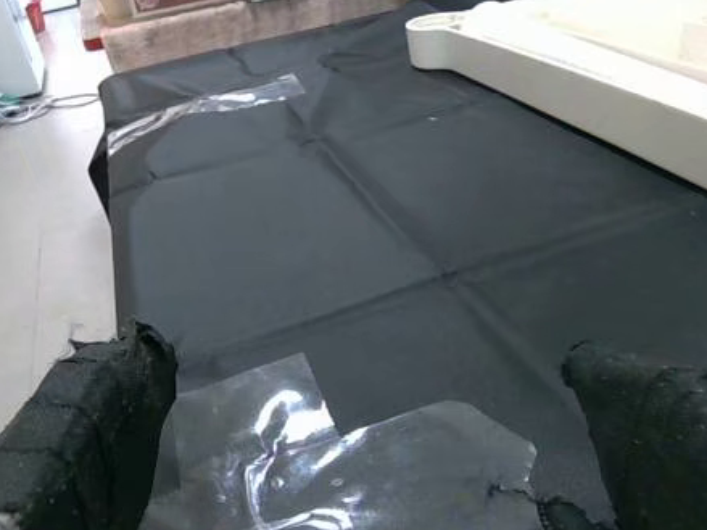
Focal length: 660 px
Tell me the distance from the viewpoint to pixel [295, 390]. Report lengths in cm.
25.4 cm
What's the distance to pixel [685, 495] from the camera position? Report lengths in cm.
7.4 cm
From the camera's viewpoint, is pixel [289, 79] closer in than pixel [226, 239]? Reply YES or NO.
NO
